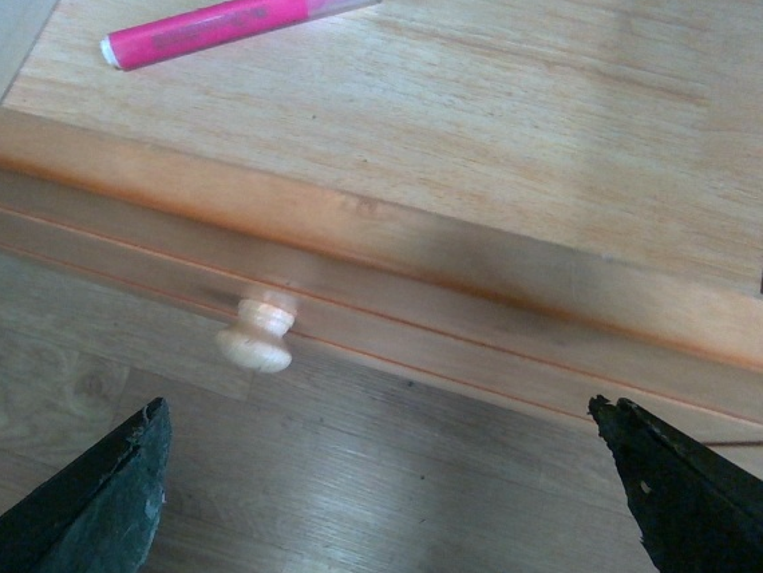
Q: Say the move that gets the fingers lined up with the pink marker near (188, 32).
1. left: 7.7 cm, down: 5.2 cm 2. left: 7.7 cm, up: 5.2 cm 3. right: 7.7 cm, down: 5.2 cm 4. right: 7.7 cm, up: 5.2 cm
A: 2. left: 7.7 cm, up: 5.2 cm
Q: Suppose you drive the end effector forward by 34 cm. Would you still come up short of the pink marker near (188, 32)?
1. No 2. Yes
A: 1. No
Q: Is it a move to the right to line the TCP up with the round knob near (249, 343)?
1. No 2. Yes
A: 1. No
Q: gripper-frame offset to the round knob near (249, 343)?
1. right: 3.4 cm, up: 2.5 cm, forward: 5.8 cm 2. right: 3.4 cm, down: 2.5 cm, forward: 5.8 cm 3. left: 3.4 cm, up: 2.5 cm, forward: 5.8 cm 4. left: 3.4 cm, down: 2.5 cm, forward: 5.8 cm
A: 4. left: 3.4 cm, down: 2.5 cm, forward: 5.8 cm
